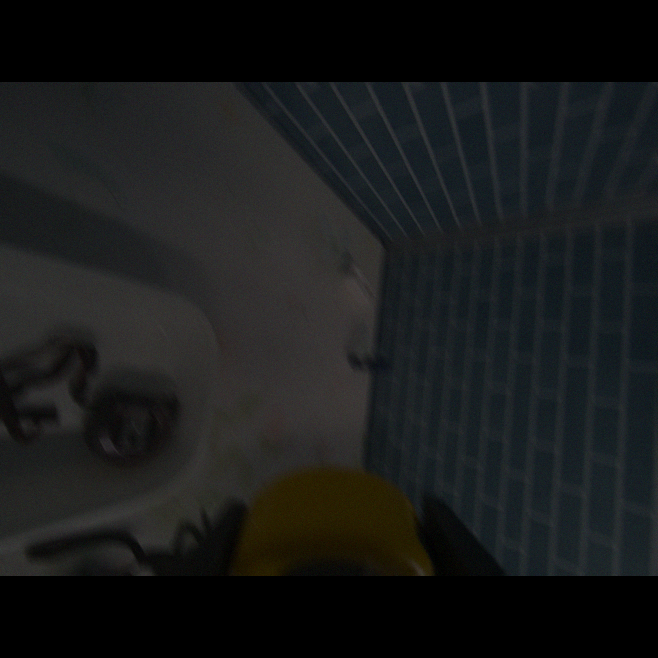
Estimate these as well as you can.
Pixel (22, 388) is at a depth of twenty centimetres.
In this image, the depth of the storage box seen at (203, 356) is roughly twenty-seven centimetres.
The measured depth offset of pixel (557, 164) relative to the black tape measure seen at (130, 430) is twenty-two centimetres.
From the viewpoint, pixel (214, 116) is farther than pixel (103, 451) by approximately eleven centimetres.
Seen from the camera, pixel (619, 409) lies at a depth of forty-seven centimetres.
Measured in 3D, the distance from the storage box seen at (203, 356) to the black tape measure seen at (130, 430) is eight centimetres.
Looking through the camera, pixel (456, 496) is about fifty-seven centimetres away.
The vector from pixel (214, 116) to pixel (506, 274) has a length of sixty centimetres.
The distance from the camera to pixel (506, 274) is sixty-one centimetres.
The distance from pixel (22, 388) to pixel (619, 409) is seventy-nine centimetres.
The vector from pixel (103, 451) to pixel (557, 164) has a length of sixty-nine centimetres.
